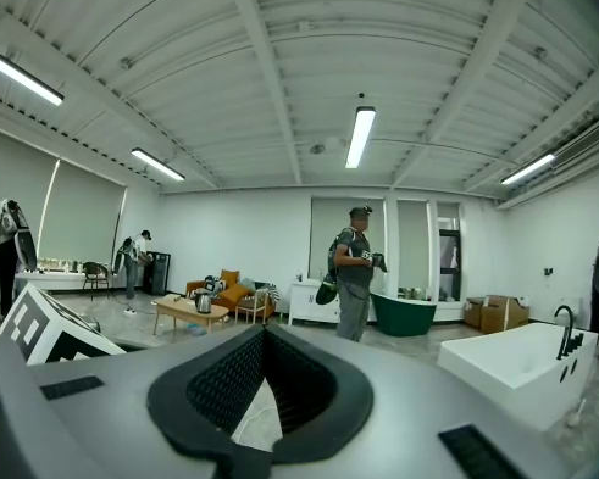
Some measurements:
[request] Distance between the surface at column 137, row 159 and the surface at column 107, row 232 please
Use meters. Digits only.
[reply] 1.8
[request] Which of these is closer to the viewer: the surface at column 107, row 232 or the surface at column 173, row 200?
[reply] surface at column 107, row 232
[request] Looking at this photo, is the surface at column 188, row 215 or the surface at column 184, row 334 farther from where the picture was taken?
[reply] surface at column 188, row 215
[request] Is the surface at column 137, row 159 more distant from the camera than 1 metre? (Y/N)
[reply] Y.
[request] What's the depth of the surface at column 383, row 229 in this frame? Use meters. Digits only.
[reply] 3.8
[request] Find the depth of the surface at column 287, row 311. Use meters. Digits only.
[reply] 3.5
